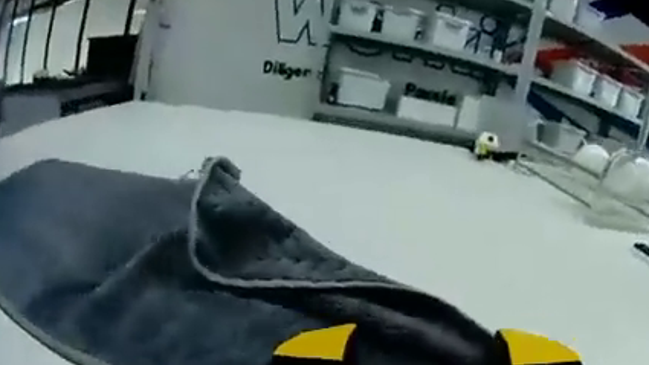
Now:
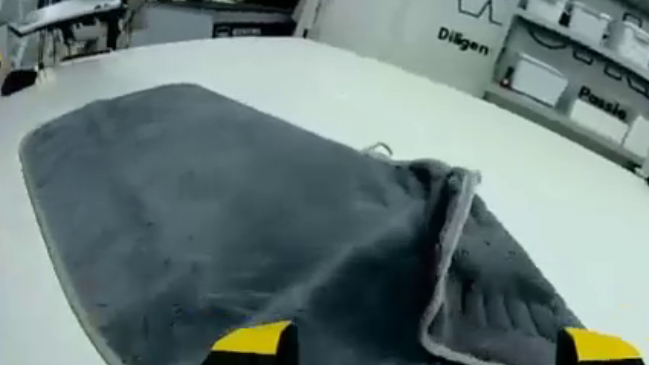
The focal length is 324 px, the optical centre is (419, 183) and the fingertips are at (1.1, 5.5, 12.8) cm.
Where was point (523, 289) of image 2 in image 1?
[270, 227]
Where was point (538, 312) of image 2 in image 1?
[286, 243]
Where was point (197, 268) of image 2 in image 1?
[72, 276]
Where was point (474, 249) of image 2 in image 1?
[221, 203]
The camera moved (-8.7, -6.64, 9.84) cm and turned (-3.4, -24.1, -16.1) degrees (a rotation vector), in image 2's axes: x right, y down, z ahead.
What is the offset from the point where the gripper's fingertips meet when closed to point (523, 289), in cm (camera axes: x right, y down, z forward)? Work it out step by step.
Match in image 1: (270, 227)
Lens distortion: too large to triangulate
Estimated depth ≈ 19.0 cm
Right of the camera ≈ 6.5 cm
Down from the camera ≈ 6.7 cm
Offset = (right, down, depth) - fingertips = (6.5, 6.7, 19.0) - (1.1, 5.5, 12.8) = (5.4, 1.2, 6.2) cm
Is that point where the fingertips would close? no
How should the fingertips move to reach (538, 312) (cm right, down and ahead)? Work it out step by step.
Match in image 1: (286, 243)
Lens distortion: too large to triangulate
Estimated depth ≈ 18.9 cm
Right of the camera ≈ 7.7 cm
Down from the camera ≈ 8.4 cm
Offset = (right, down, depth) - fingertips = (7.7, 8.4, 18.9) - (1.1, 5.5, 12.8) = (6.6, 2.9, 6.1) cm
Is that point where the fingertips would close? no
